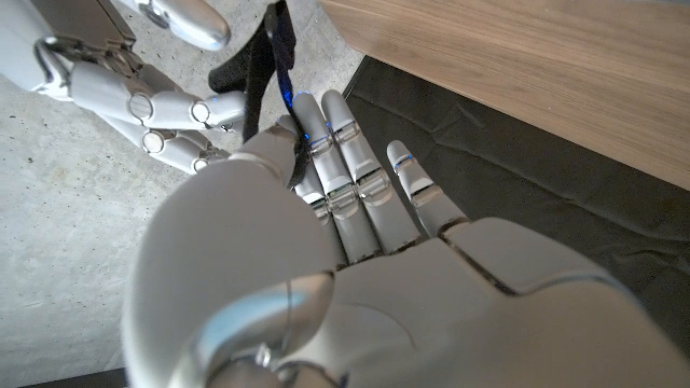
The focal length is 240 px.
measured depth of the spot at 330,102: 133mm
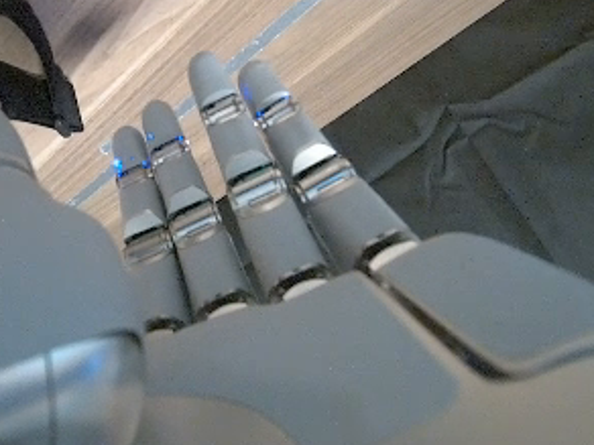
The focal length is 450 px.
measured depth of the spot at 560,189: 506mm
